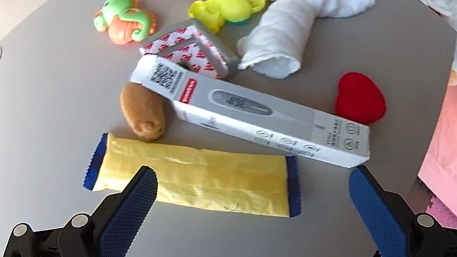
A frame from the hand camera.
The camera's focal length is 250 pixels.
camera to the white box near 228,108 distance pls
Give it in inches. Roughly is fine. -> About 6 inches.
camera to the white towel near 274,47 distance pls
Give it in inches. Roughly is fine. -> About 7 inches.
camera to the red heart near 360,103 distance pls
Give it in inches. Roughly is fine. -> About 7 inches.
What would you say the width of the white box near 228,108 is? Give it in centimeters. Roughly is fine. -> roughly 4 centimeters
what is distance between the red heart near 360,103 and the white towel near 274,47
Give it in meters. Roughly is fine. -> It comes to 0.08 meters.
